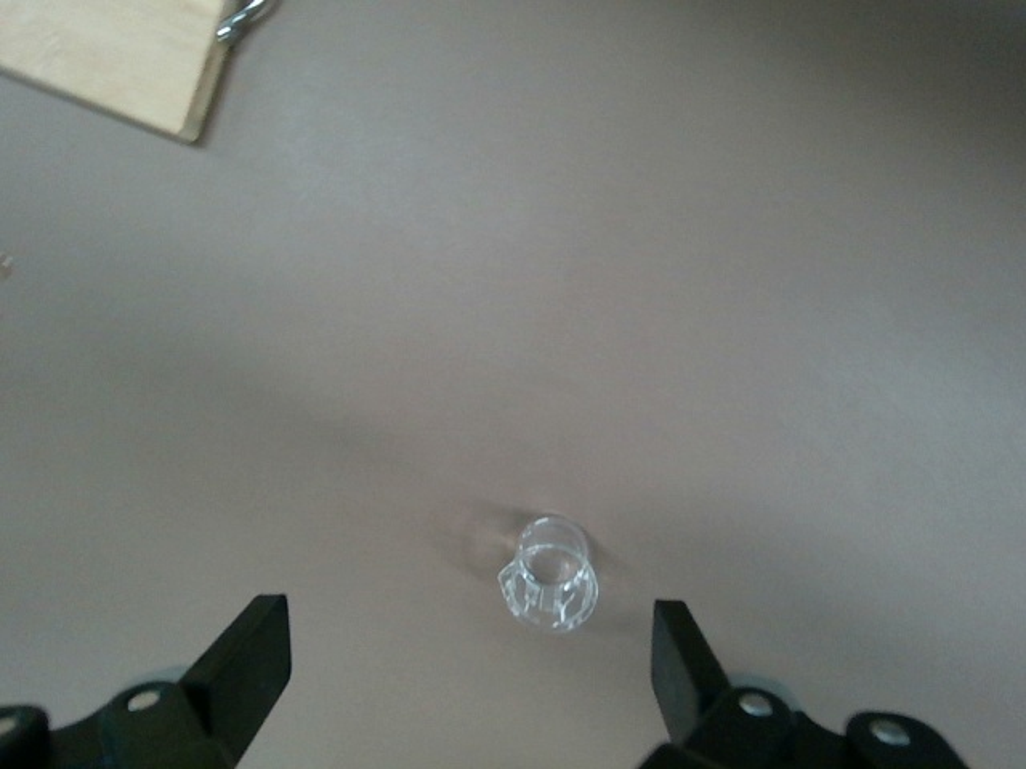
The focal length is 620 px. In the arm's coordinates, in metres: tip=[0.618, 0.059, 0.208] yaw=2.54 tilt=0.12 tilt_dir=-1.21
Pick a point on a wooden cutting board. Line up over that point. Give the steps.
Wooden cutting board: pixel (145, 60)
Going straight down, the gripper lands at: (530, 468)
Gap right in the picture ≈ -0.220 m
Gap up in the picture ≈ 0.243 m
Picture right, in the arm's axes = (cos(yaw), sin(yaw)) = (cos(2.54), sin(2.54)) = (-0.824, 0.566)
Picture up, in the arm's axes = (-sin(yaw), cos(yaw)) = (-0.566, -0.824)
Move = gap right × picture right + gap up × picture up = -0.220 × (-0.824, 0.566) + 0.243 × (-0.566, -0.824) = (0.044, -0.325) m
New position = tip + move = (0.618, 0.059) + (0.044, -0.325) = (0.662, -0.266) m
Length of the move = √(0.044² + (-0.325)²) = 0.328 m
Lined up to begin with (within 0.02 m)? 0.328 ≥ 0.02, so no
